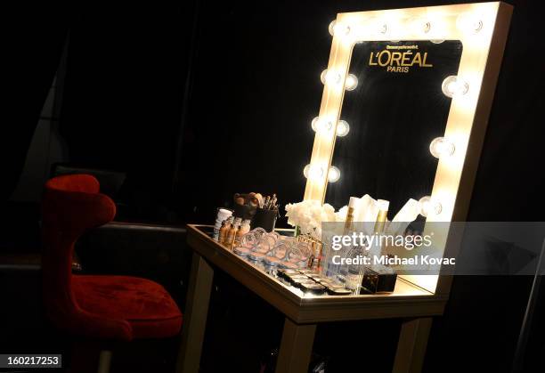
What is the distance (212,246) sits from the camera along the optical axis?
218 cm

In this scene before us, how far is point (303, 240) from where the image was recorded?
6.70ft

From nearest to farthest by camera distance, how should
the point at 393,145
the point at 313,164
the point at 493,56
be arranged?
the point at 493,56 < the point at 393,145 < the point at 313,164

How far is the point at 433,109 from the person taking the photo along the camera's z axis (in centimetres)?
196

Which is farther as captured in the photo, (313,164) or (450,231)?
(313,164)

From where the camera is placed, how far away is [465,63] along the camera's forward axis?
1837 millimetres

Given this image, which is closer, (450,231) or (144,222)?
(450,231)

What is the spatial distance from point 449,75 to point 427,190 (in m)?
0.41

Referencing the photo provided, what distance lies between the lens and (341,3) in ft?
8.54

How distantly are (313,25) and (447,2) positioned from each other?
3.07 ft

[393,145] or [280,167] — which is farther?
[280,167]

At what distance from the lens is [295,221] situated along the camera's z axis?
2.16 meters

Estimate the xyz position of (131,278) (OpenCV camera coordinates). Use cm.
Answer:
(-56, 36, 215)

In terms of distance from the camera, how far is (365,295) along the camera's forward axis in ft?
5.72

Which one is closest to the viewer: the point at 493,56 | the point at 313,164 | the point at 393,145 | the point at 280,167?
the point at 493,56

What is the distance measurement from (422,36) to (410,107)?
259mm

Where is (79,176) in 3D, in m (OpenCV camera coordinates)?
(-0.67, -0.03, 1.91)

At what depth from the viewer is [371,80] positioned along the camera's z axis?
225cm

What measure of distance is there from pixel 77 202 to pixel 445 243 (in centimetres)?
118

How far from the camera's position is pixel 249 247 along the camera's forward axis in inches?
80.0

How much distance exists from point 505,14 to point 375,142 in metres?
0.69

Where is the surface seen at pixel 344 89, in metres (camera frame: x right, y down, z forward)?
(0.31, -0.43, 2.39)

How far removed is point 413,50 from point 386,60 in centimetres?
14
